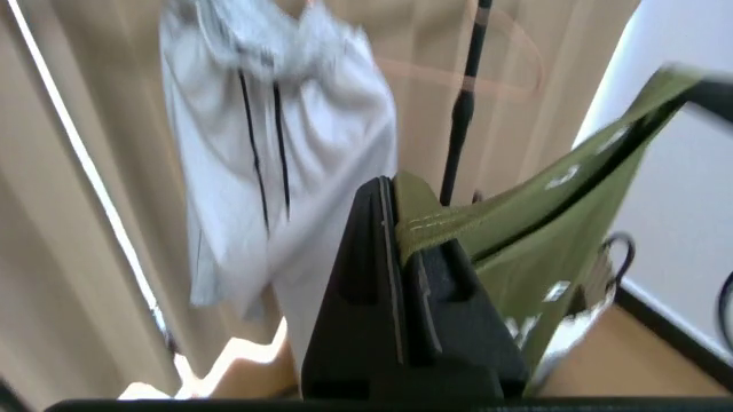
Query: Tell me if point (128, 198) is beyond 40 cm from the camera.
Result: yes
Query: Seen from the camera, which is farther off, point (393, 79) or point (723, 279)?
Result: point (723, 279)
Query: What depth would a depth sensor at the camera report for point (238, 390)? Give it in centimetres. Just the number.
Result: 101.0
